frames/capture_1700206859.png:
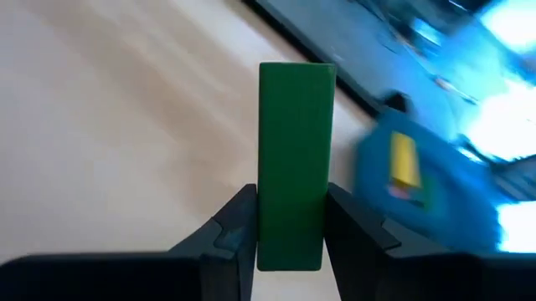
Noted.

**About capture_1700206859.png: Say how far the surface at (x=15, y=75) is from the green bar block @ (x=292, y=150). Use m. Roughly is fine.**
0.27 m

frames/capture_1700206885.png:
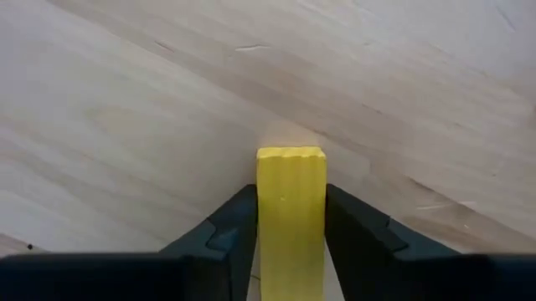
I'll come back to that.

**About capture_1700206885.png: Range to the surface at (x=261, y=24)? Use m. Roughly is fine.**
0.09 m

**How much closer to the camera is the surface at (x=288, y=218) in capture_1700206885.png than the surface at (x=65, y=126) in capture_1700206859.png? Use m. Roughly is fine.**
0.14 m

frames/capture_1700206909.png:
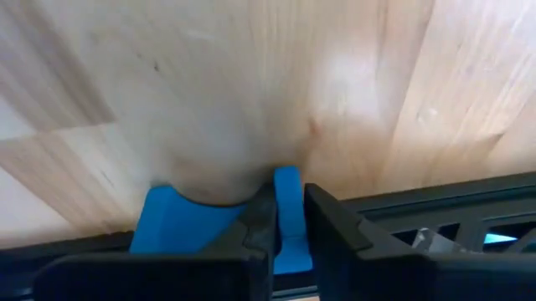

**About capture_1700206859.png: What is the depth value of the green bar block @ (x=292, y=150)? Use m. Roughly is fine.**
0.09 m

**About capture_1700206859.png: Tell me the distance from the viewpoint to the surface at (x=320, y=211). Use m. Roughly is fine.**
0.10 m

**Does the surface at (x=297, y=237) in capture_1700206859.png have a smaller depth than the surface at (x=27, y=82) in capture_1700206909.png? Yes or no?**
No

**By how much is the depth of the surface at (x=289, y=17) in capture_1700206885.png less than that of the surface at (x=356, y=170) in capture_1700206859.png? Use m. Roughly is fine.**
0.26 m

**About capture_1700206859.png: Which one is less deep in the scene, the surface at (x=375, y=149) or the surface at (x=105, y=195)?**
The surface at (x=105, y=195)

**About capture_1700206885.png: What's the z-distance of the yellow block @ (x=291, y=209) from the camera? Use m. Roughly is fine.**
0.09 m

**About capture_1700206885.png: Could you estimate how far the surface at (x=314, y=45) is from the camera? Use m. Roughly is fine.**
0.10 m

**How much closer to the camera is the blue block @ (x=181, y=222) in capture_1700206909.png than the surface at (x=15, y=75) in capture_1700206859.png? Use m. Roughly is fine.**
0.13 m

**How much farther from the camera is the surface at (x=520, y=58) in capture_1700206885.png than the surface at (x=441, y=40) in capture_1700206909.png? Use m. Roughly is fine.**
0.02 m

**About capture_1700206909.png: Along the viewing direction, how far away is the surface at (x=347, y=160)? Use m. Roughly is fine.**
0.11 m

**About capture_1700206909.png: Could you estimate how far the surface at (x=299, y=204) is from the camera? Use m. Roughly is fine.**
0.09 m

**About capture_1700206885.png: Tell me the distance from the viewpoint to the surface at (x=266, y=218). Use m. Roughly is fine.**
0.09 m

